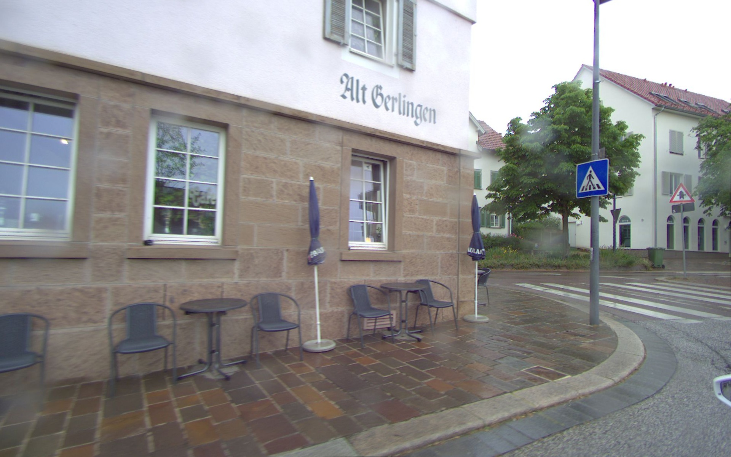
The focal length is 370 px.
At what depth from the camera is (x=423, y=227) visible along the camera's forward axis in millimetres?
6318

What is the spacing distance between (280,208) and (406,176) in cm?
223

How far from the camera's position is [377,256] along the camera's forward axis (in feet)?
18.6

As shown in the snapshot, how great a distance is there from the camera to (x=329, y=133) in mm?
5399

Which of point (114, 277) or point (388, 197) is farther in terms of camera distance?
point (388, 197)

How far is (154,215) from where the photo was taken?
4342 millimetres

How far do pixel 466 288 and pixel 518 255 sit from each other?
14.7 meters

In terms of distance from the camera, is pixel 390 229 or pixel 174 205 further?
pixel 390 229

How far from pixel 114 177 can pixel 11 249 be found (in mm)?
1055

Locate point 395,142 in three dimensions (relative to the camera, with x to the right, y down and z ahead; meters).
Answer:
(0.43, -1.37, 6.06)

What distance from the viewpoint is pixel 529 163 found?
19149 millimetres

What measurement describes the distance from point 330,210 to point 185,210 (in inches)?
73.2

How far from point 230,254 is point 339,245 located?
157 cm

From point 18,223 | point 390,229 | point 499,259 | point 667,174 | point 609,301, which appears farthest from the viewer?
point 667,174

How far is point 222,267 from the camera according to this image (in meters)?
4.50

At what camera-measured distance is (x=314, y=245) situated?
16.0 ft

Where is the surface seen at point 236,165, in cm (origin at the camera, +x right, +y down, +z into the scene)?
(-164, -79, 464)

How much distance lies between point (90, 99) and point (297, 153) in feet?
7.46

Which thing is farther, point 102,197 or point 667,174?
point 667,174

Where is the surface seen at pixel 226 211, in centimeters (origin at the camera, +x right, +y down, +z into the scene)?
(-173, -23, 456)

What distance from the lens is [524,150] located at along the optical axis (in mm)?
19082

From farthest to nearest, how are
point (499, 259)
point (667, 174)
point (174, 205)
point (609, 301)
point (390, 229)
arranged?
point (667, 174) > point (499, 259) > point (609, 301) > point (390, 229) > point (174, 205)

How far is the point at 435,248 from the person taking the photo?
6470 mm
